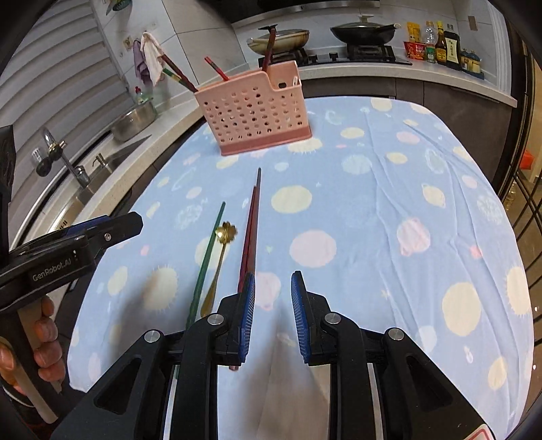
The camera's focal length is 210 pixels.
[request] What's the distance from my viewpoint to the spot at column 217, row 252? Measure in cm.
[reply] Somewhere near 24.4 centimeters.
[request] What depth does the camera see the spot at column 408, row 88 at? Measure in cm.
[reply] The spot at column 408, row 88 sits about 53.0 centimeters away.
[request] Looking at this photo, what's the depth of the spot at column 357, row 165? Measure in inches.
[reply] Somewhere near 10.9 inches.
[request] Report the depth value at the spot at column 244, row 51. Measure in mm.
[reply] Estimated at 1012 millimeters.
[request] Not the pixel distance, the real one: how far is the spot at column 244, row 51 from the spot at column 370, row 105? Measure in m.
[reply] They're about 1.155 meters apart.
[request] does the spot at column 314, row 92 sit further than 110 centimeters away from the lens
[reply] No.
